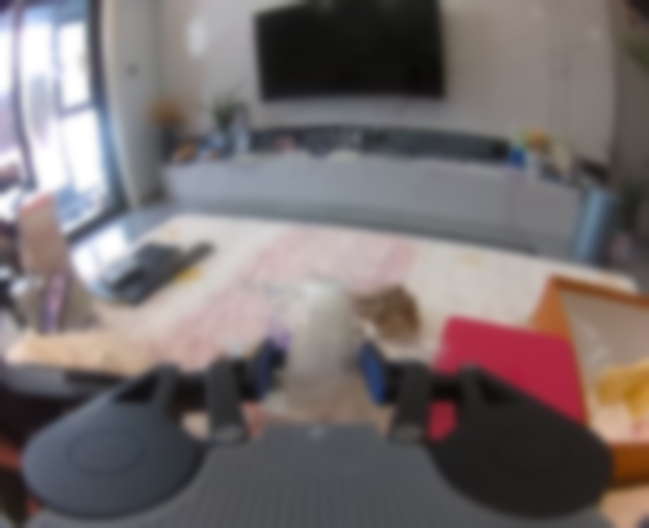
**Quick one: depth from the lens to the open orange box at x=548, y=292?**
0.8 feet, roughly.

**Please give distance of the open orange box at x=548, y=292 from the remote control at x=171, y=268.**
Around 1.9 feet, point to point.

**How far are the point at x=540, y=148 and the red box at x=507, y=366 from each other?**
Just about 5.8 feet.

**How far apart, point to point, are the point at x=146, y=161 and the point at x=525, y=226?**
Around 9.6 feet.

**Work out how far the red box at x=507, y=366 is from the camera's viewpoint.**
Estimated at 0.6 feet.

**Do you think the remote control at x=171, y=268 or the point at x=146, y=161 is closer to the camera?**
Pretty sure it's the remote control at x=171, y=268.

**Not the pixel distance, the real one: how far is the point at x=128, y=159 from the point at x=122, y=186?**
About 0.9 feet.

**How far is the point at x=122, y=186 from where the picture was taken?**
The camera is 7.4 feet from the point at x=122, y=186.

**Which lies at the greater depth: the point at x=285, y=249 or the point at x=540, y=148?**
The point at x=540, y=148 is deeper.

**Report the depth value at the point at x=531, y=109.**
Estimated at 4.1 feet.

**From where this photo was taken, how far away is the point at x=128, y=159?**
It's about 7.0 feet away.

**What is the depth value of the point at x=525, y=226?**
Maybe 4.6 feet.

